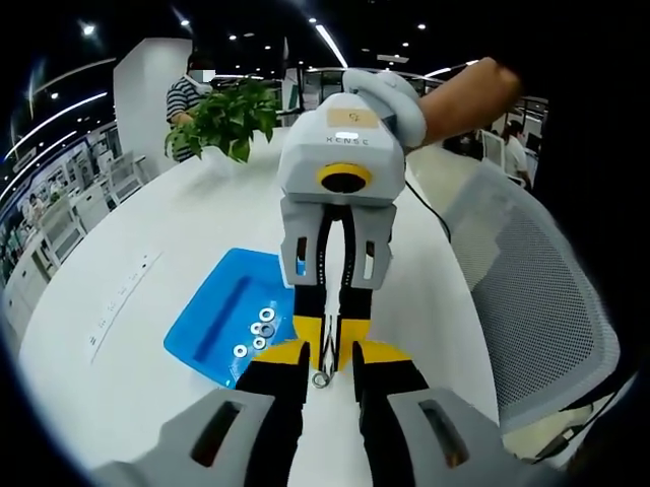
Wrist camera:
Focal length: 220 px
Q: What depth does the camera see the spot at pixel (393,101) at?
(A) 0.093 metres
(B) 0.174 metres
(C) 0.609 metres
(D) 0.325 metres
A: A
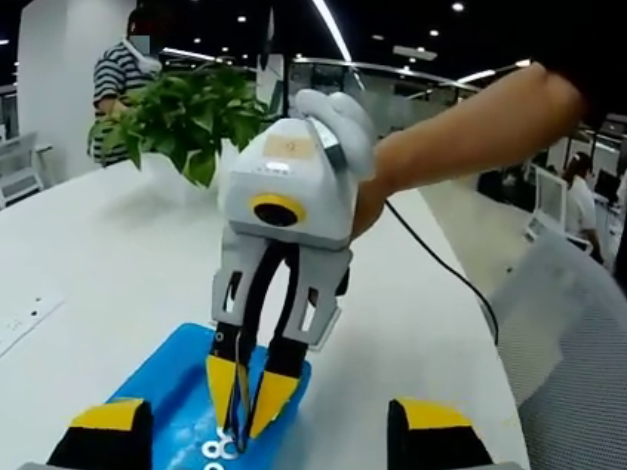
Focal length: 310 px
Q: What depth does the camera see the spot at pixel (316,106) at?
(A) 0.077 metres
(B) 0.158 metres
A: B
